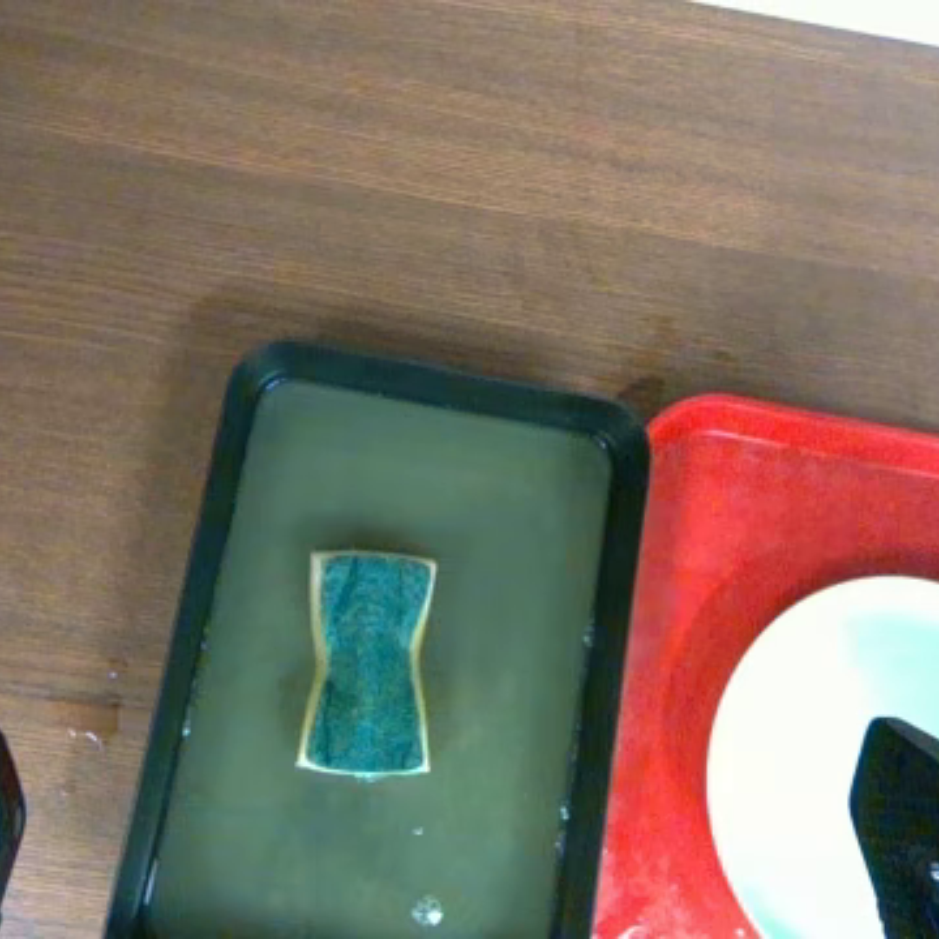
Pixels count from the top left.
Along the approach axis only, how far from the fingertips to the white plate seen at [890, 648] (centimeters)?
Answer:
Something like 25.4 cm.
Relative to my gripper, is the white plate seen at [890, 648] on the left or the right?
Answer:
Looks like right.
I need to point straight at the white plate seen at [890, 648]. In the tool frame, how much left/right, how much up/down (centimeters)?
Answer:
It's 21.3 cm right and 18.0 cm down.
